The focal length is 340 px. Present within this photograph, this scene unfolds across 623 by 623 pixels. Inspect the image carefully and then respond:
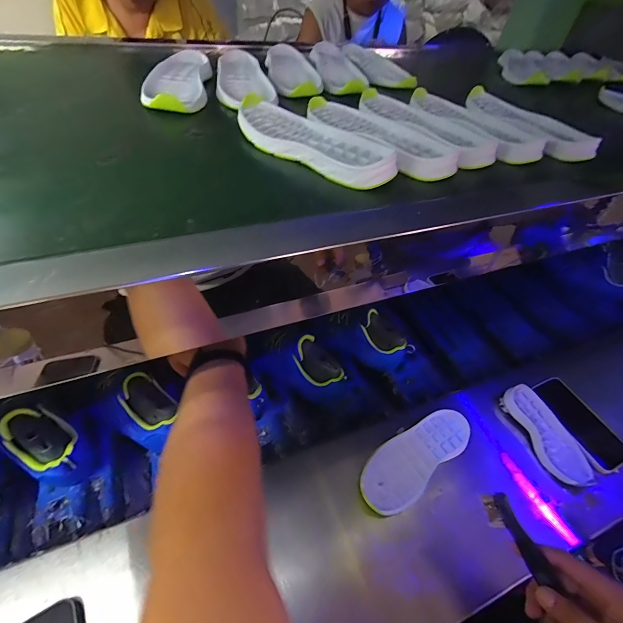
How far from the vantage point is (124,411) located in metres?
0.493

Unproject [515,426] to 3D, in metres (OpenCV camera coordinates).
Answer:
(0.341, 0.192, 0.568)

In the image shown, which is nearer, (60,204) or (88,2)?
(60,204)

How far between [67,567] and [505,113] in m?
0.923

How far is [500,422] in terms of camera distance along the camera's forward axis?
0.586m

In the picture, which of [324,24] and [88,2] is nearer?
[88,2]

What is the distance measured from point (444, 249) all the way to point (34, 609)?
3.394 feet

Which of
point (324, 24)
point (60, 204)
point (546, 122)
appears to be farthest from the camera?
point (324, 24)

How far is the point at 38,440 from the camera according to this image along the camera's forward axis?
16.85 inches

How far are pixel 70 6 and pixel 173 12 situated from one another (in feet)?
0.996

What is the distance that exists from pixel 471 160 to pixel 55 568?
690 mm

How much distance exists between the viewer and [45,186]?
31.6 cm

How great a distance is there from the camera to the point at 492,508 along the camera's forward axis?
359 millimetres

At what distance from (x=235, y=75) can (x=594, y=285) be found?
921mm

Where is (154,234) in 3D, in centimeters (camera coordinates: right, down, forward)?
(-12.8, -6.3, 27.8)

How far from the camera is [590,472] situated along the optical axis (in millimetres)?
509

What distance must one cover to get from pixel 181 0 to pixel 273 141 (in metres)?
1.135

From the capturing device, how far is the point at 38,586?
381 millimetres

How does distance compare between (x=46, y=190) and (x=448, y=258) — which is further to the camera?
(x=448, y=258)

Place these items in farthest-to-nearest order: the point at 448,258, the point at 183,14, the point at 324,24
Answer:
the point at 324,24 > the point at 183,14 > the point at 448,258

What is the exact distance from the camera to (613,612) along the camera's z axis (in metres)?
0.306

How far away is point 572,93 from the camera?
77.5 cm

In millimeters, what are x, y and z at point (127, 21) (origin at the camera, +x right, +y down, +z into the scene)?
(-595, -939, 1102)
